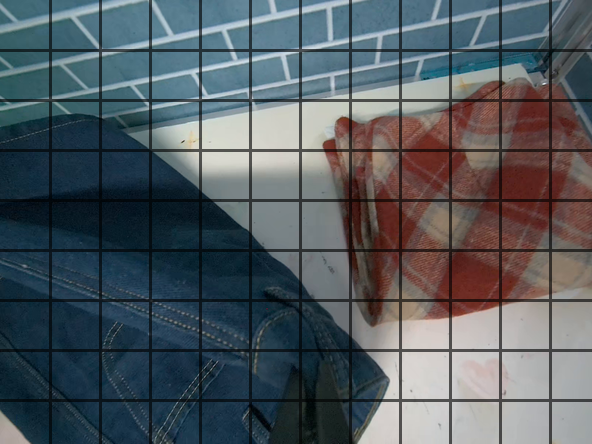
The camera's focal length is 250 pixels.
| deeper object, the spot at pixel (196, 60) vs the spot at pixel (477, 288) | the spot at pixel (196, 60) |
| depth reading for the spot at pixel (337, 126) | 298 mm |
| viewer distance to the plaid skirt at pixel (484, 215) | 216 mm |
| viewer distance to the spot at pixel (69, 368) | 259 mm |
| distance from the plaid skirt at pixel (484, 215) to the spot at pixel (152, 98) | 451 mm |
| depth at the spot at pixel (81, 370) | 257 mm |
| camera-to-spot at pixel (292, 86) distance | 381 mm |
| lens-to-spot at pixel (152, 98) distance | 390 mm |
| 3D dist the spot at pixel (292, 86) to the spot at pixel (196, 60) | 132 mm |
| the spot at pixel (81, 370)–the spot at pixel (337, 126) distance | 366 mm |
